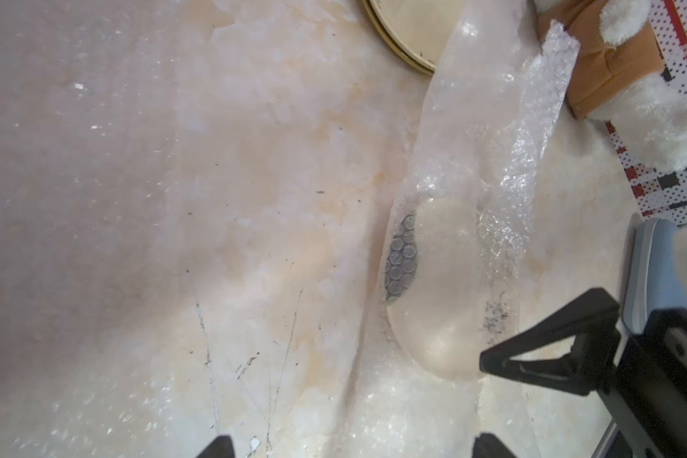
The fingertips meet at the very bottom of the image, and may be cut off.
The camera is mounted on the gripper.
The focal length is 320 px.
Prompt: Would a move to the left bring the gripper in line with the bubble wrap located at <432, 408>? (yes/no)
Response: No

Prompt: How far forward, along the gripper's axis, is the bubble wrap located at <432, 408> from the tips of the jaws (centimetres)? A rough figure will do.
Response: The bubble wrap located at <432, 408> is 13 centimetres ahead.

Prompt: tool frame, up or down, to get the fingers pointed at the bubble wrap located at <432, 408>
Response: For pointing at the bubble wrap located at <432, 408>, the required vertical shift in the tool frame is down.

